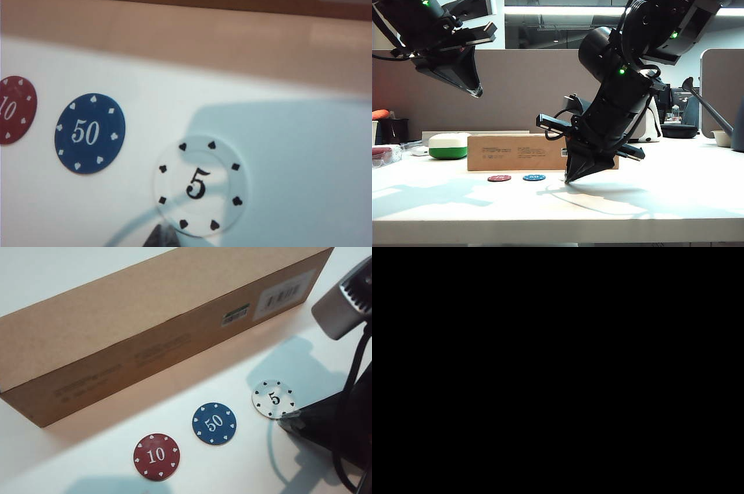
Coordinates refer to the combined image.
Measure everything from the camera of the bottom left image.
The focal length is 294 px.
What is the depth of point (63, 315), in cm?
22.4
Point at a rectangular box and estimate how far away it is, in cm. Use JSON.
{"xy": [157, 323], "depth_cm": 22.1}
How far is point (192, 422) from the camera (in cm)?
25.9
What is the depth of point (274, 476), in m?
0.241
